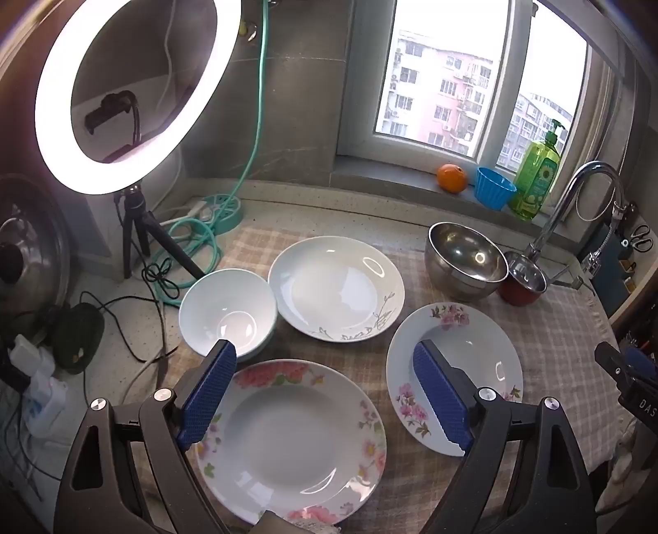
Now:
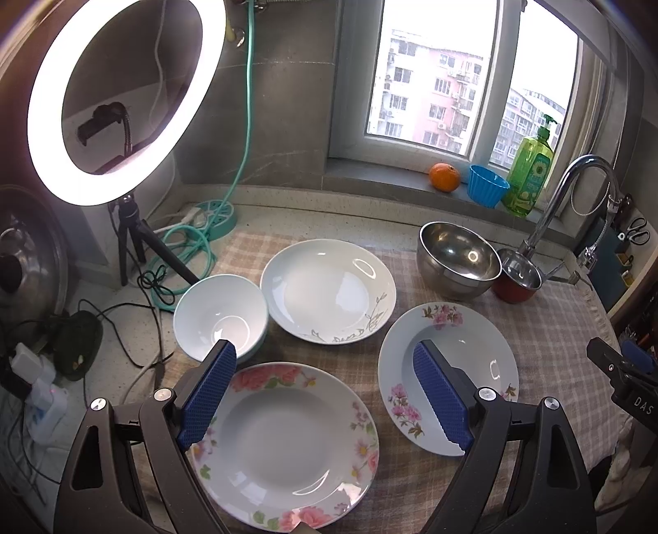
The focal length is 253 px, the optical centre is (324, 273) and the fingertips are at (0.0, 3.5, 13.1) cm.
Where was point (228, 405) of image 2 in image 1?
[233, 402]
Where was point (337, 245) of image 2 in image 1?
[346, 242]
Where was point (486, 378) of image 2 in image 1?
[492, 379]
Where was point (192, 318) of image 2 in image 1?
[197, 313]
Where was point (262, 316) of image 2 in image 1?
[271, 311]
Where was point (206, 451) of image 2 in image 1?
[211, 449]
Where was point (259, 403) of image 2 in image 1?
[265, 401]
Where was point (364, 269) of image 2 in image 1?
[373, 267]
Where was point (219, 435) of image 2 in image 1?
[224, 433]
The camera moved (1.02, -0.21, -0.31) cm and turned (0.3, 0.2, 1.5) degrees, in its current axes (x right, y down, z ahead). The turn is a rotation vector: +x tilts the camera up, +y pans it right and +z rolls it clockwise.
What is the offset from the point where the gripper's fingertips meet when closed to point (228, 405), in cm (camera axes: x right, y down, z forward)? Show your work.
In image 1: (233, 402)
Lens distortion: too large to triangulate
Estimated depth ≈ 21.7 cm
Right of the camera ≈ -9.7 cm
Down from the camera ≈ 13.4 cm
Offset = (right, down, depth) - fingertips = (-9.7, 13.4, 21.7) - (0.0, 3.5, 13.1) = (-9.7, 9.9, 8.6) cm
Is that point where the fingertips would close? no
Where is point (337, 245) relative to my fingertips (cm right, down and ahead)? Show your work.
In image 1: (346, 242)
Lens distortion: small
With the camera's turn undone = (346, 242) rotated by (-0.3, -0.2, -1.5) degrees = (344, 243)
Parallax in x = 344 - 337 = 7 px, too small to triangulate
Estimated depth ≈ 38.6 cm
Right of the camera = (x - centre x) * depth / focal length = (337 - 324) * 38.6 / 253 = 2.0 cm
Down from the camera = (y - centre y) * depth / focal length = (245 - 273) * 38.6 / 253 = -4.3 cm
Offset = (right, down, depth) - fingertips = (2.0, -4.3, 38.6) - (0.0, 3.5, 13.1) = (2.0, -7.8, 25.5) cm
Is that point where the fingertips would close? no
